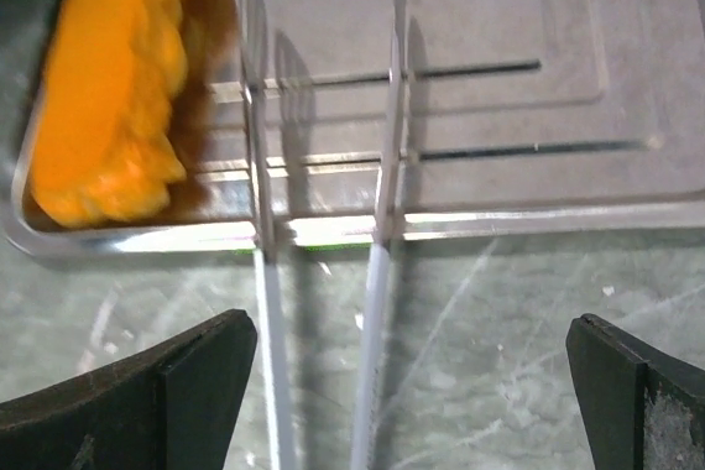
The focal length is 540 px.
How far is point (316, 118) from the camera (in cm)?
25.3
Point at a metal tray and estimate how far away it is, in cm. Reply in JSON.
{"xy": [596, 114], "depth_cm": 23.5}
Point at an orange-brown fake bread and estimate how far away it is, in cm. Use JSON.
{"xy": [105, 165], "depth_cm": 22.2}
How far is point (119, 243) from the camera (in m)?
0.234
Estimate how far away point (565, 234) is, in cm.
22.0
